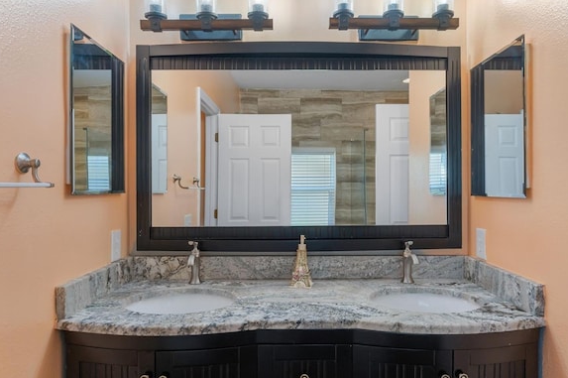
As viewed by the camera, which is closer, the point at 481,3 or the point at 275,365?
the point at 275,365

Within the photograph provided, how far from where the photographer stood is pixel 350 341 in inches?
48.2

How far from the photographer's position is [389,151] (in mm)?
1720

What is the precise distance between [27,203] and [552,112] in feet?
5.31

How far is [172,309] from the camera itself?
1583mm

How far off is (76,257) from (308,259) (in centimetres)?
93

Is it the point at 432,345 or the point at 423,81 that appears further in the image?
the point at 423,81

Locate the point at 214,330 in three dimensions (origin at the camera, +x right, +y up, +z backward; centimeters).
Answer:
(-22, -45, -119)

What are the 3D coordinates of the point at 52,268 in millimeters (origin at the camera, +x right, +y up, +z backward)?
(-741, -254, -1226)

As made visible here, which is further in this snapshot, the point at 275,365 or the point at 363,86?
the point at 363,86

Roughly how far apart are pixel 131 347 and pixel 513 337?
123 cm

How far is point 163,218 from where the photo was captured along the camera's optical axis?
1755 mm

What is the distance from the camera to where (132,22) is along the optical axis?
178 centimetres

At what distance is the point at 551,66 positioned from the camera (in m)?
1.17

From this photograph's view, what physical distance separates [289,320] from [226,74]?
113 centimetres

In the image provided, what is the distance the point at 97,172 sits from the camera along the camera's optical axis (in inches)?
58.2

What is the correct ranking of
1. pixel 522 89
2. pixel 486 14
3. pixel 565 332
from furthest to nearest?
1. pixel 486 14
2. pixel 522 89
3. pixel 565 332

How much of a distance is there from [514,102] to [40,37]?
1598 mm

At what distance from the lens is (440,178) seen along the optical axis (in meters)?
1.73

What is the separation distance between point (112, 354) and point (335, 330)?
72cm

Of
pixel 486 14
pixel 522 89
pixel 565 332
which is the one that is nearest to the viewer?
pixel 565 332

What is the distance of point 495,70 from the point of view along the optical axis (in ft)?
4.88

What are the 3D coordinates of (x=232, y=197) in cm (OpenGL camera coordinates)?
(-24, -4, -174)
